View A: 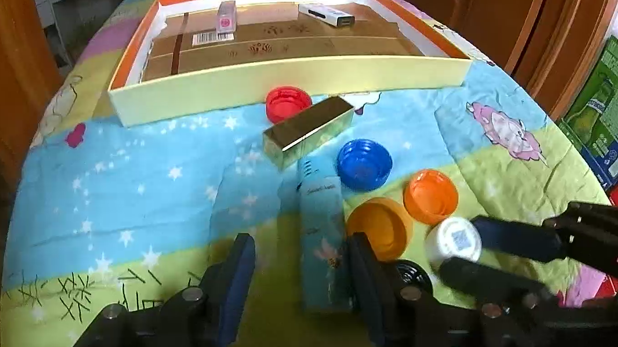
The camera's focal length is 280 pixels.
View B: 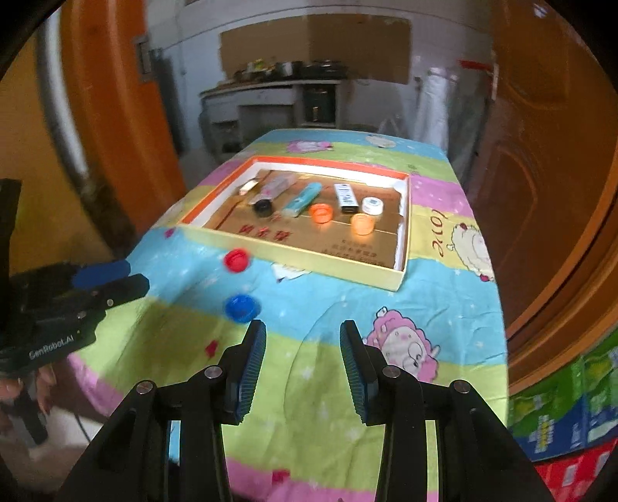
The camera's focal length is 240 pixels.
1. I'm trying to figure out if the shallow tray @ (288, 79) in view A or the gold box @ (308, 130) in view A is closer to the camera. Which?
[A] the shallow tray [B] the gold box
B
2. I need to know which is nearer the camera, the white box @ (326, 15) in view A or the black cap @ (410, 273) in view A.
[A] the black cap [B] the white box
A
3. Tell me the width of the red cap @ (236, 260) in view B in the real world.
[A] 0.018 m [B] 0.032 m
B
